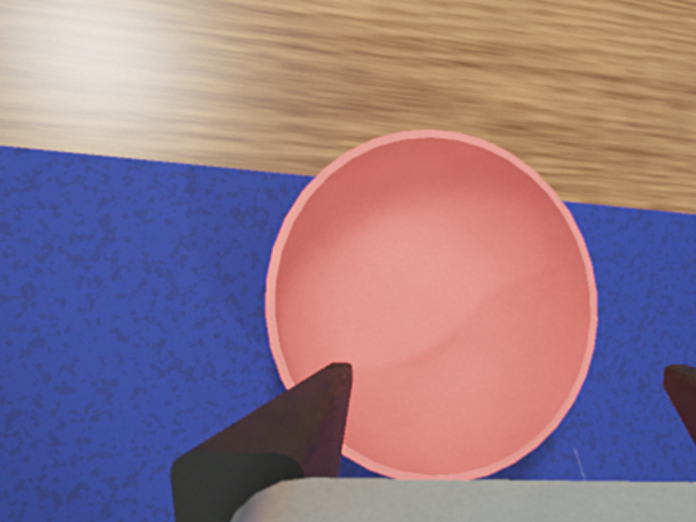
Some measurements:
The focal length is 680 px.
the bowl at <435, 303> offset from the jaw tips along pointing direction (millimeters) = 125
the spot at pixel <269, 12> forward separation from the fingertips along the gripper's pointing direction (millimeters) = 151
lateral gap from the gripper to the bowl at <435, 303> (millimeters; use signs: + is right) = -15
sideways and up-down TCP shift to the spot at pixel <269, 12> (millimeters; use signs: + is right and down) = [-89, -102]
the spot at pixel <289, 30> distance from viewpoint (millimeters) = 296
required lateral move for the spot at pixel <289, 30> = left
